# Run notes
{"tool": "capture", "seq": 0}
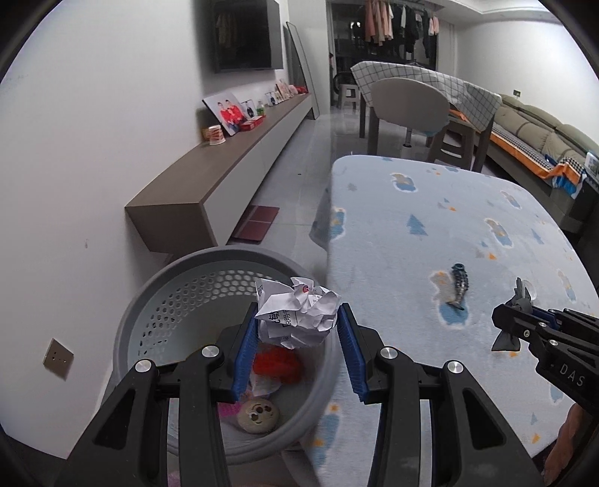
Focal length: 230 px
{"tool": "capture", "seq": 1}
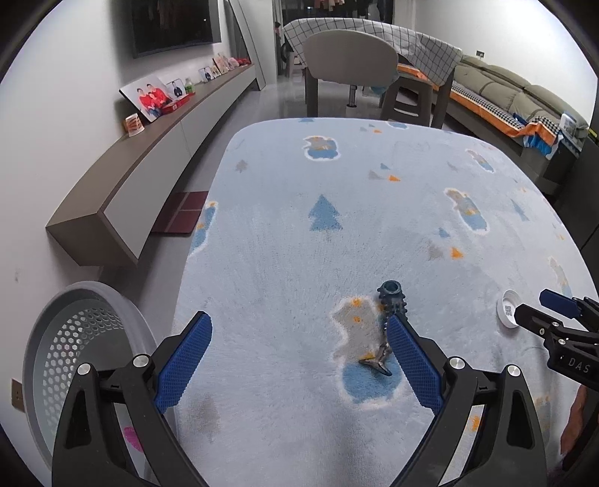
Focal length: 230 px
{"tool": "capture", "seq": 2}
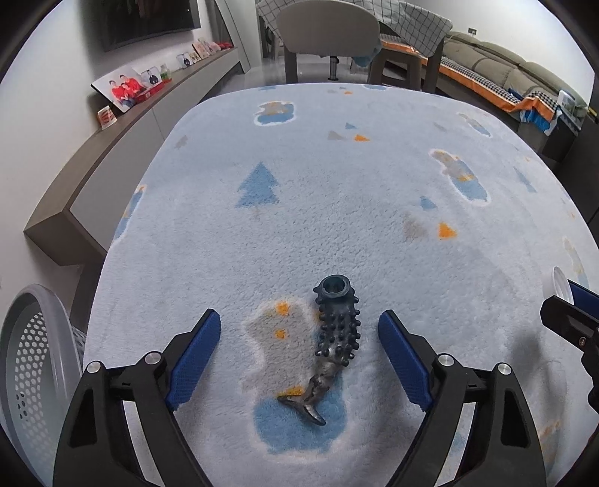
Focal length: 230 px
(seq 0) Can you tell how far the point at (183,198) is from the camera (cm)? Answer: 56.5 cm.
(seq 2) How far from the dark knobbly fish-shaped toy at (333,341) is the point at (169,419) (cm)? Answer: 7.8 cm.
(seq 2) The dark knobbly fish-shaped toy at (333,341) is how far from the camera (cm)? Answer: 10.1 cm.
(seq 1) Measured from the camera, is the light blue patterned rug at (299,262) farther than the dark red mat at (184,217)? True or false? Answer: False.
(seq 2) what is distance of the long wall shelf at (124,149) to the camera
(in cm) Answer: 49.8 cm.
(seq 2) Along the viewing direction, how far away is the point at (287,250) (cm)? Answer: 14.4 cm.
